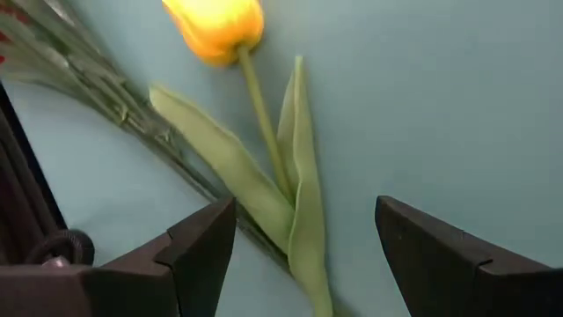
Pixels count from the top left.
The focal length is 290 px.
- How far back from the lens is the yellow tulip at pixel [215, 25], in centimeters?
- 10.4 cm
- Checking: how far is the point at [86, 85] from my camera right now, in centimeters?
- 14.2 cm
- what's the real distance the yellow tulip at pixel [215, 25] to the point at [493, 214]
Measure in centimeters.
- 12.5 cm
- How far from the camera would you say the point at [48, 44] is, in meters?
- 0.140 m
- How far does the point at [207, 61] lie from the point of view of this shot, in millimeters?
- 117 mm
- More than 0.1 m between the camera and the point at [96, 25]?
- yes
